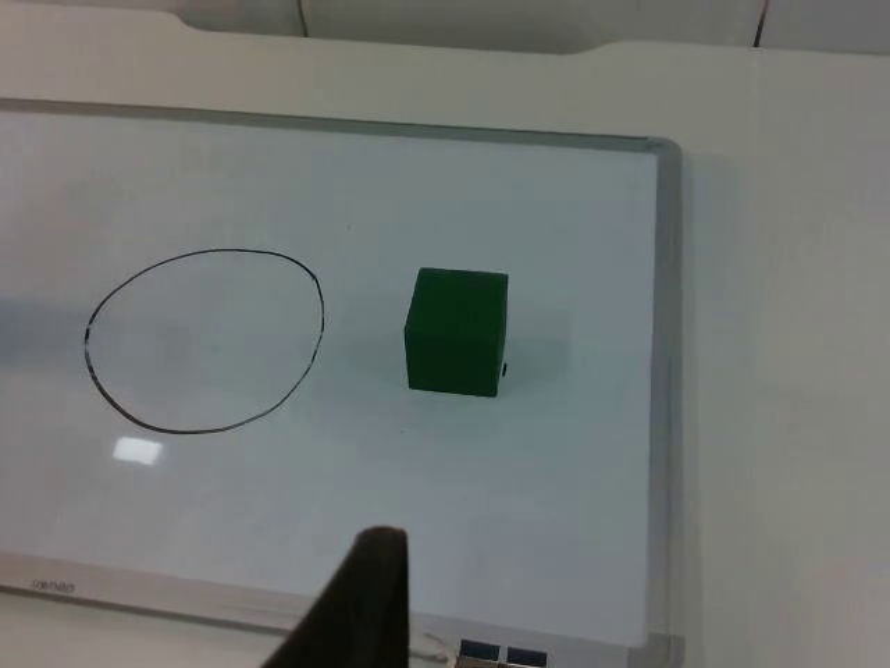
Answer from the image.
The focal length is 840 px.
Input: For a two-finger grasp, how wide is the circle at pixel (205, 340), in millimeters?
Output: I'd put it at 141 mm.
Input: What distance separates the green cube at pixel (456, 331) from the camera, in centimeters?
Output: The camera is 42.6 cm from the green cube at pixel (456, 331).
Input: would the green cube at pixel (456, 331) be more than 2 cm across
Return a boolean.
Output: True
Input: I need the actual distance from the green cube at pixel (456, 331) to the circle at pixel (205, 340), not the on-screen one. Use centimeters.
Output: Roughly 16.7 cm.
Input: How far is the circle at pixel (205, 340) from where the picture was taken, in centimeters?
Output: It's roughly 50.3 cm from the lens.
